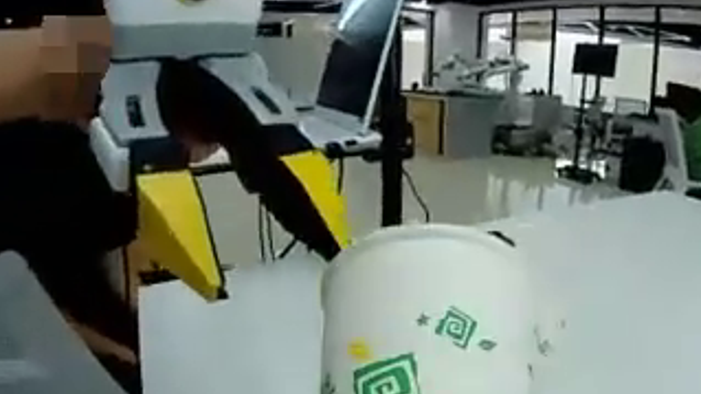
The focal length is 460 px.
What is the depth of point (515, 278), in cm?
13.3
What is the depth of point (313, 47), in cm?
536.5
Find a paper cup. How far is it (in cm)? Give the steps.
Position in the image: (429, 304)
Opposite edges: (322, 387), (531, 391)
Apparent size = sqrt((531 - 322)^2 + (391 - 387)^2) = 209 px
Physical size ≈ 5.4 cm
Depth = focal length * physical size / apparent size = 460 * 5.4 / 209 = 11.9 cm
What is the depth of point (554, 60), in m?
5.371
